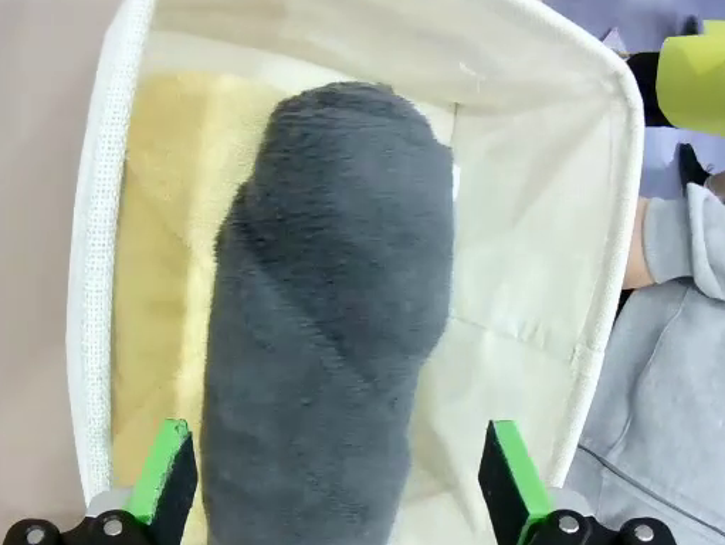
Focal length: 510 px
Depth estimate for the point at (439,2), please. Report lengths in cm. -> 18.5 cm
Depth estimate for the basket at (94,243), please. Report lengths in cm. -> 12.1 cm
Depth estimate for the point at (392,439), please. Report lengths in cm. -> 16.7 cm
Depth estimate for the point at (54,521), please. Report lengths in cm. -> 24.6 cm
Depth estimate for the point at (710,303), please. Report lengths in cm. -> 38.8 cm
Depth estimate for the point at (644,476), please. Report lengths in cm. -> 38.8 cm
